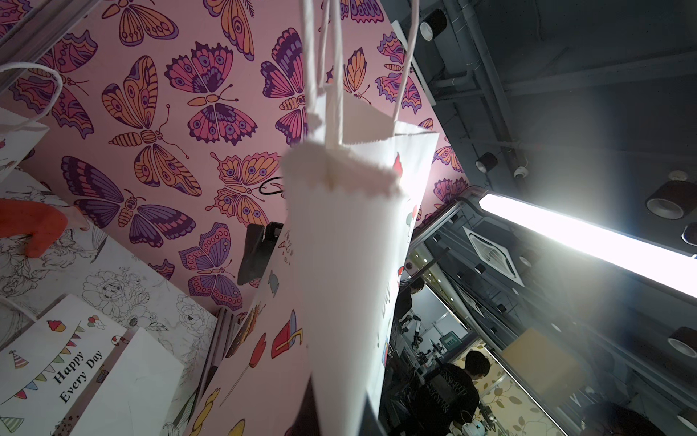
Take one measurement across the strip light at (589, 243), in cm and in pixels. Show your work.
Actual size: about 6.3 cm
Edges: (586, 253), (597, 226)
Size in pixels = sqrt((597 - 586)^2 + (253 - 226)^2) = 29 px
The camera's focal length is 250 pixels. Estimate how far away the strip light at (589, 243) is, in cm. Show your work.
Depth = focal length * actual size / size in pixels = 250 * 6.3 / 29 = 54.3 cm
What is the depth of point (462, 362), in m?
2.81
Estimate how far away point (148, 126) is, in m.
0.61
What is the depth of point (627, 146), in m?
1.57
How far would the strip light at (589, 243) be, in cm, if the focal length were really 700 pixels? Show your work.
Depth = focal length * actual size / size in pixels = 700 * 6.3 / 29 = 152.1 cm
